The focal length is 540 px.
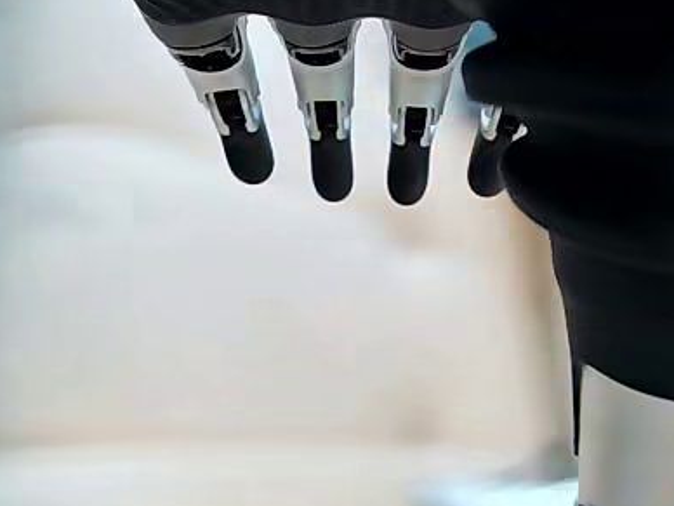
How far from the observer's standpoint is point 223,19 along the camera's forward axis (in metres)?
0.108

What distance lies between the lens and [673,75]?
0.045 m

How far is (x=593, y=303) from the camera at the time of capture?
0.058 meters

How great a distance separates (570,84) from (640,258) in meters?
0.018

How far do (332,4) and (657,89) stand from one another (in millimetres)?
57

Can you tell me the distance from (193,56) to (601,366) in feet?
0.367

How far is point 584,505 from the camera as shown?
7.1 cm

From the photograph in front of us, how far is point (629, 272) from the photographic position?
53 millimetres

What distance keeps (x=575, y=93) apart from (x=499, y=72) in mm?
11

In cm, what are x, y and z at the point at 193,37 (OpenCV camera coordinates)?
(-2.8, -4.3, 11.4)

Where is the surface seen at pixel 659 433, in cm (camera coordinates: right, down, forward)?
(3.6, 2.0, 5.7)

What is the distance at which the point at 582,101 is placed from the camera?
0.167 ft

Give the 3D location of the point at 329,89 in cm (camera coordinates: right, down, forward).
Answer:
(-0.2, -4.7, 16.1)

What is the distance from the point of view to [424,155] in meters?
0.182

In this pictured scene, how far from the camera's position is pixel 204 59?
0.136m

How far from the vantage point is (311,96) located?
0.164 metres

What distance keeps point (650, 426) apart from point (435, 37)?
9.2cm
